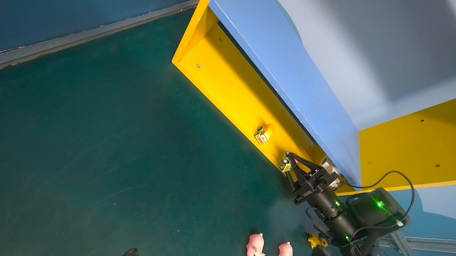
From fingertips to the pig @ (255,244), what's the distance (centimetres)? A rough figure will do. Answer in JSON. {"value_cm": 27}
